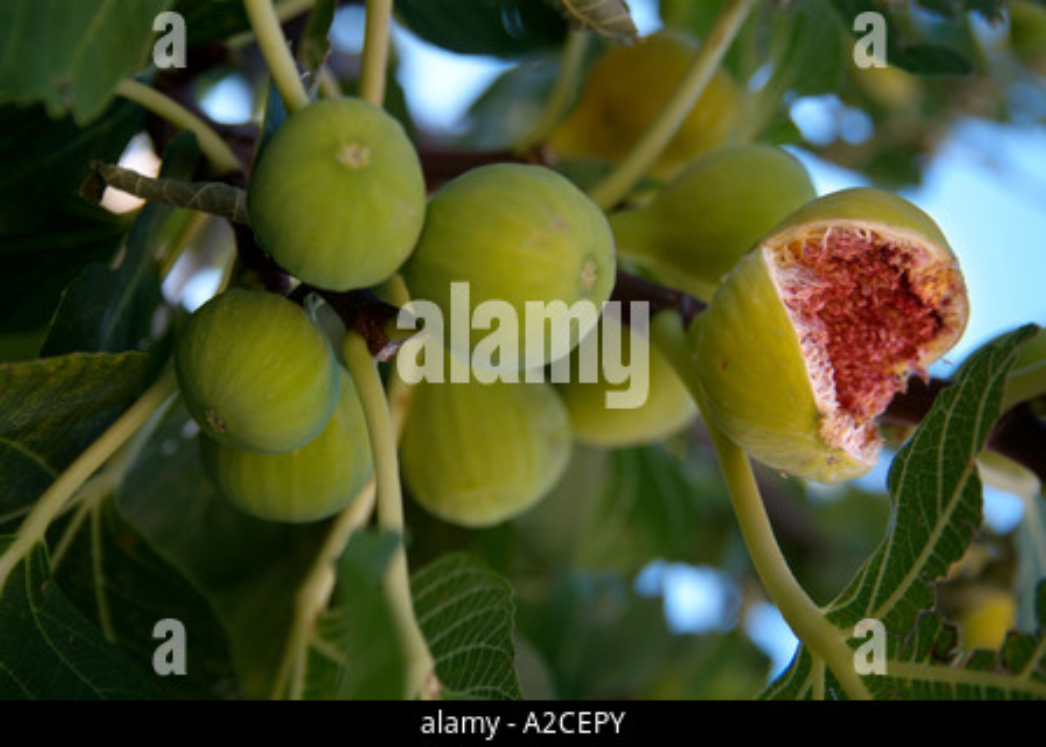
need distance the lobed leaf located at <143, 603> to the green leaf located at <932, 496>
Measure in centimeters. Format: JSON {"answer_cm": 15.2}
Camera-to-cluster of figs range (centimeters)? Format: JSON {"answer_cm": 27.8}
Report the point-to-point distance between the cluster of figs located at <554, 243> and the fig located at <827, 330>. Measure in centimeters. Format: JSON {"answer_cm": 5.9}
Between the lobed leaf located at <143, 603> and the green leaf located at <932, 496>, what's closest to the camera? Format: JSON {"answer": "green leaf"}
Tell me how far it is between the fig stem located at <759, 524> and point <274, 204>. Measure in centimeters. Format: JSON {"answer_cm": 9.7}
